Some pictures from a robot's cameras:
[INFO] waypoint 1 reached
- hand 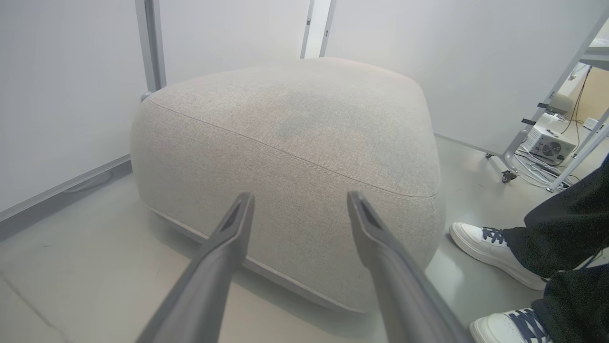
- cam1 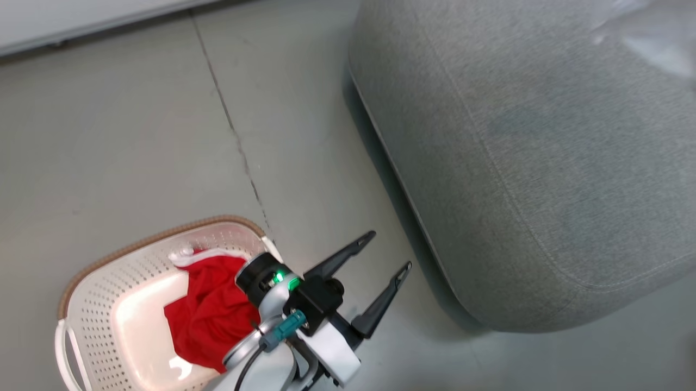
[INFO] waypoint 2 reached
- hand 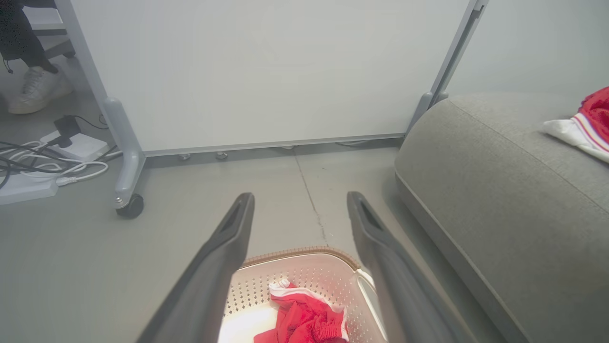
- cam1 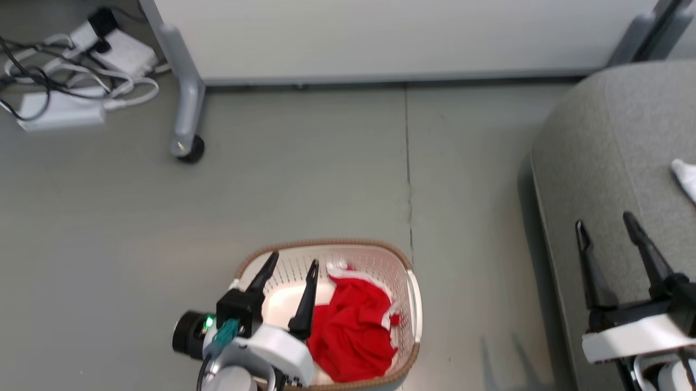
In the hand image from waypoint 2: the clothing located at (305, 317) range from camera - 41.1 cm
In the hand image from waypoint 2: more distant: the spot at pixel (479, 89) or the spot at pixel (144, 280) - The spot at pixel (479, 89)
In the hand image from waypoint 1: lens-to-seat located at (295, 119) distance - 35.8 cm
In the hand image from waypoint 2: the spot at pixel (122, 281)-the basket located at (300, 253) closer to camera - The basket located at (300, 253)
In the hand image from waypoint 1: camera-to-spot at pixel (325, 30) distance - 138.0 cm
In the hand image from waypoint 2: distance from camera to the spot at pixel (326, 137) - 84.2 cm
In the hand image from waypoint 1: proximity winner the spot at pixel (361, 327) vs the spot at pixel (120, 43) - The spot at pixel (361, 327)
